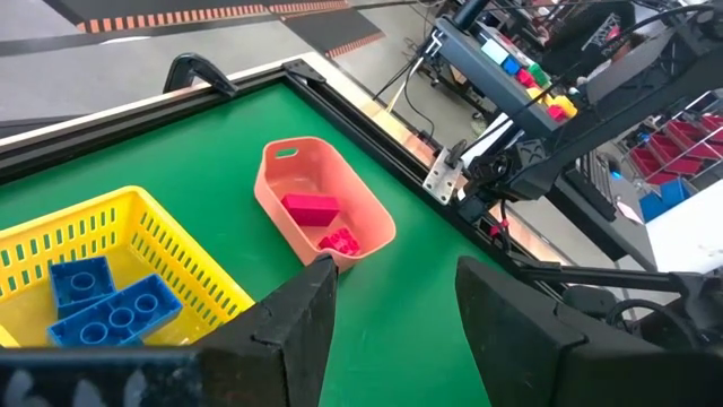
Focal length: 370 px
Answer: to be horizontally centred in the photo, the yellow basket at (116, 226) moves right.
The vertical direction in the picture that takes the small blue block at (81, 278) to the red block at (312, 209) is up.
In terms of distance from the viewer, the red block at (312, 209) is, compared with the small blue block at (81, 278), farther.
To place the yellow basket at (116, 226) at the red block at (312, 209), the robot would have to move it horizontally to the right in the image.
Moving the red block at (312, 209) over to the small blue block at (81, 278) requires a horizontal shift in the frame to the left.
